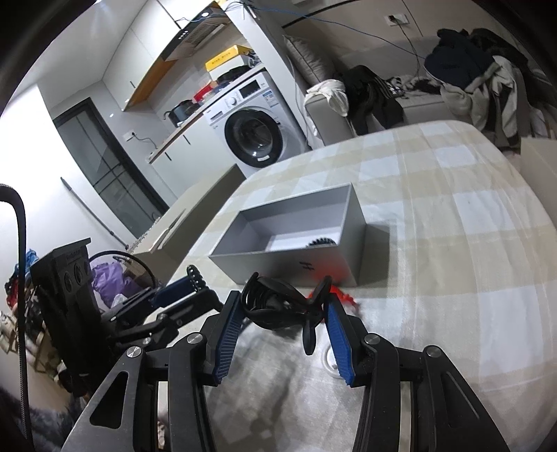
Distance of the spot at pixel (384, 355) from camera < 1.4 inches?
No
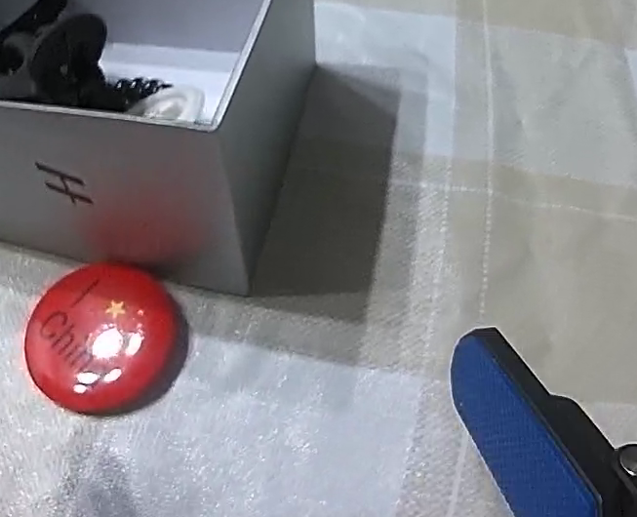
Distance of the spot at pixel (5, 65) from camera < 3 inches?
No
